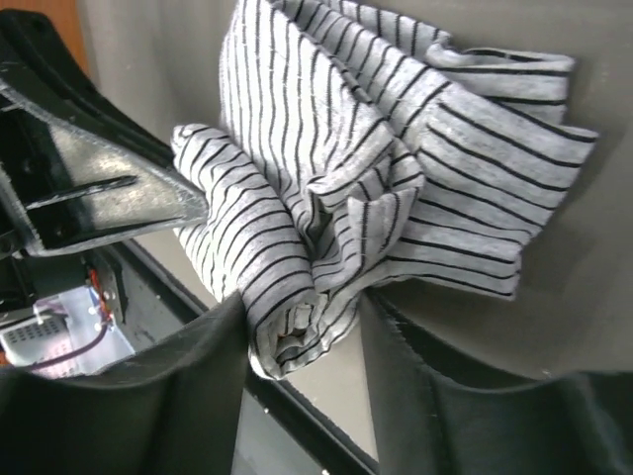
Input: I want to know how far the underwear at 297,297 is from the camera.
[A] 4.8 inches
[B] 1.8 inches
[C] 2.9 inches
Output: [A]
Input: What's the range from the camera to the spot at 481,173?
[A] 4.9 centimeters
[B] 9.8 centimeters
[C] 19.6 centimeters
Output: [B]
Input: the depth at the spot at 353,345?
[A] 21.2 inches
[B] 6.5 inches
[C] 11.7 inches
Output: [B]
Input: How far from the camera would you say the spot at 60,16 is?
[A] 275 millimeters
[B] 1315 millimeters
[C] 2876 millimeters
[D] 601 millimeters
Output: [A]
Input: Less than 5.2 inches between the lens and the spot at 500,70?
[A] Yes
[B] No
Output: [A]
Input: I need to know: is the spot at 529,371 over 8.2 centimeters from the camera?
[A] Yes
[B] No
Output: [A]
